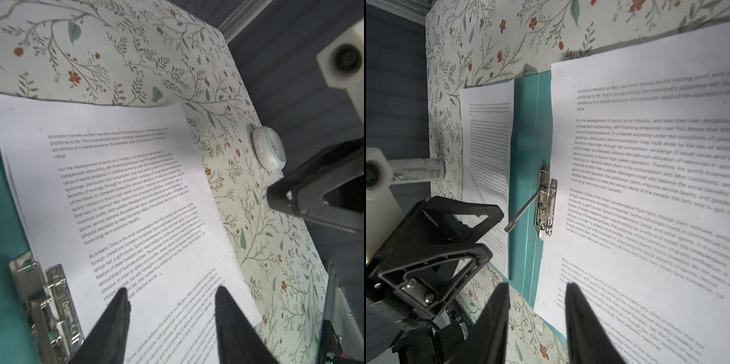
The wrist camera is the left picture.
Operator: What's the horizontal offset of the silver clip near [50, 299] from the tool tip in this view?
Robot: 80mm to the left.
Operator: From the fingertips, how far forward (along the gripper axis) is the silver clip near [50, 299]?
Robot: Roughly 29mm.
